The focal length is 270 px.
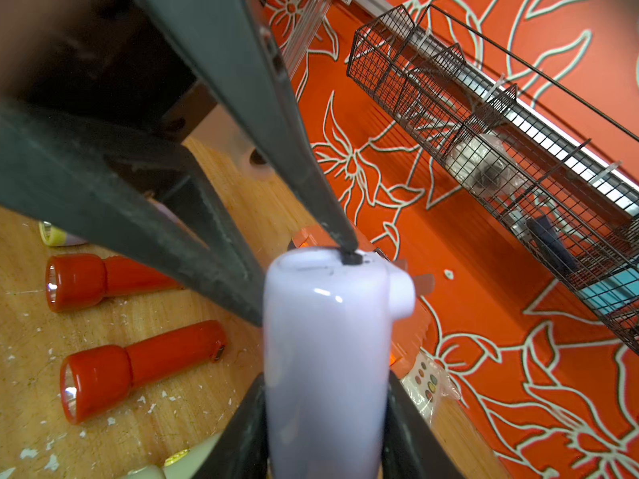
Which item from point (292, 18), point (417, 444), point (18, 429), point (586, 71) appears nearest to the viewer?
point (417, 444)

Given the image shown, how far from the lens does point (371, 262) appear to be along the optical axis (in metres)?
0.08

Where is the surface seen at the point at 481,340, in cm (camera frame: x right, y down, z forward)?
(31.1, 18.0, 50.9)

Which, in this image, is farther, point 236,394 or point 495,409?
point 495,409

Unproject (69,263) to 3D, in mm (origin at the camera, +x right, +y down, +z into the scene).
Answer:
(-214, 19, 234)

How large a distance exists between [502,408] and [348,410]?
0.59m

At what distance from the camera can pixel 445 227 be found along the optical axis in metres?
0.54

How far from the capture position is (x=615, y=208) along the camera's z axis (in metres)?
0.37

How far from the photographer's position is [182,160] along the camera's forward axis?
0.10 metres

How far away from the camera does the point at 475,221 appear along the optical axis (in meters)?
0.51

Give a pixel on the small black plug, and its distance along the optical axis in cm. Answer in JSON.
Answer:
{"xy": [352, 259], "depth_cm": 8.1}

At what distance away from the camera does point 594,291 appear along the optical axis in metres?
0.30

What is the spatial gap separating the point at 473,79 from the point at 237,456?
0.59 metres

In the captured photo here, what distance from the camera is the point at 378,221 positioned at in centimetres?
62.2

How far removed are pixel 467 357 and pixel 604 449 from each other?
0.21 metres

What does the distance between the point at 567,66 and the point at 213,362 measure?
0.63m

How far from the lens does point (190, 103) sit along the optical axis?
9.3 cm
